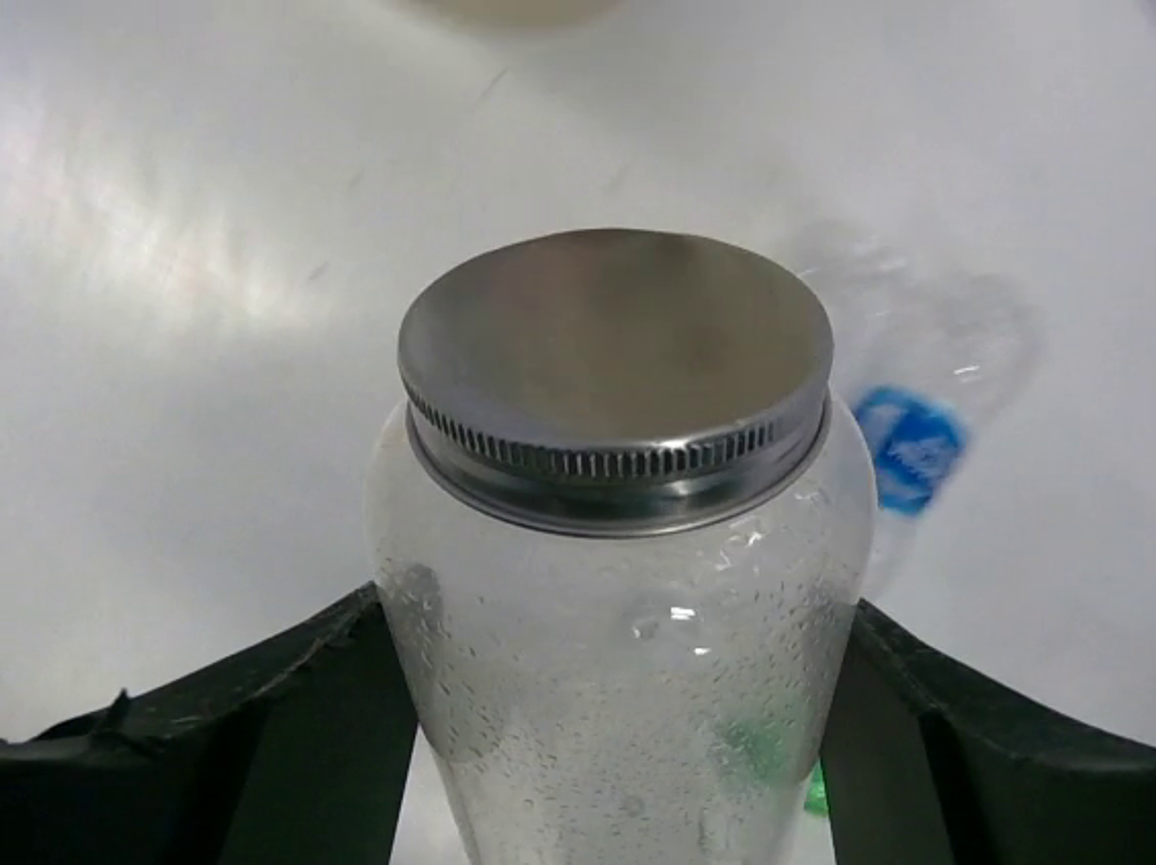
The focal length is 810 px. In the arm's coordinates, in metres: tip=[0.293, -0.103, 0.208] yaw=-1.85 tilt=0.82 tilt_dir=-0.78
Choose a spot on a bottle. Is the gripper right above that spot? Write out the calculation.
Bottle: pixel (620, 495)
Going straight down, the gripper lands at: (622, 588)
Gap right in the picture ≈ -0.024 m
Gap up in the picture ≈ 0.027 m
Picture right, in the arm's axes = (cos(yaw), sin(yaw)) = (cos(-1.85), sin(-1.85)) = (-0.276, -0.961)
Picture up, in the arm's axes = (-sin(yaw), cos(yaw)) = (0.961, -0.276)
Move = gap right * picture right + gap up * picture up = -0.024 * (-0.276, -0.961) + 0.027 * (0.961, -0.276) = (0.033, 0.016) m
Goal = tip + move = (0.293, -0.103) + (0.033, 0.016) = (0.326, -0.087) m
Length of the move = sqrt(0.033^2 + 0.016^2) = 0.037 m
Lined up (within 0.02 m)? 0.037 >= 0.02, so no
